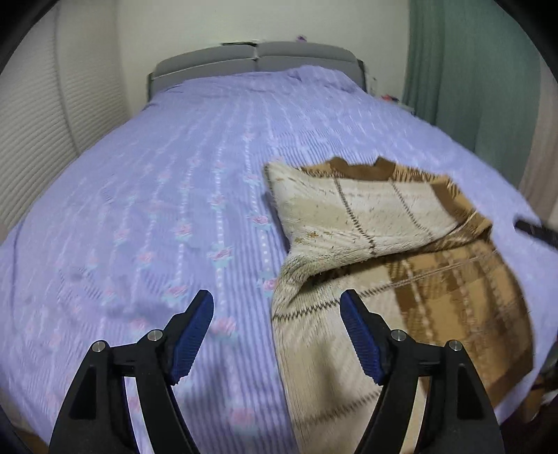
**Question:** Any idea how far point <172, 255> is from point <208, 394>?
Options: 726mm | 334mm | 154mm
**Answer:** 154mm

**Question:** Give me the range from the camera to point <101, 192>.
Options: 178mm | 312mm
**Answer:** 312mm

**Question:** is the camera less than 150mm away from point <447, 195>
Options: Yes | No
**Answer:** No

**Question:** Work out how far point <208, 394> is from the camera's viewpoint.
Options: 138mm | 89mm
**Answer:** 138mm

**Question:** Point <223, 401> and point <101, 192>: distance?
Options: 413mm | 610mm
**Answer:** 413mm

